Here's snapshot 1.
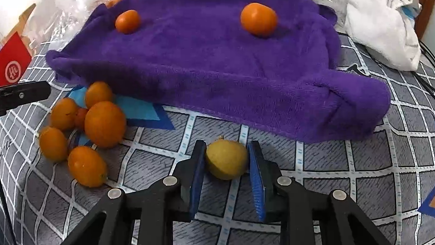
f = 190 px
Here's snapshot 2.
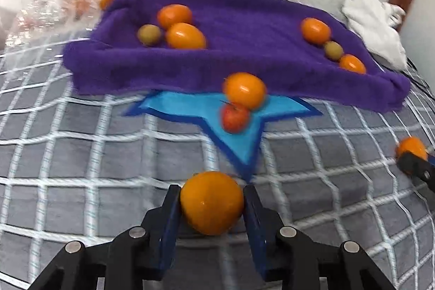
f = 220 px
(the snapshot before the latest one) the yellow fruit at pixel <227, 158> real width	2.5 cm.
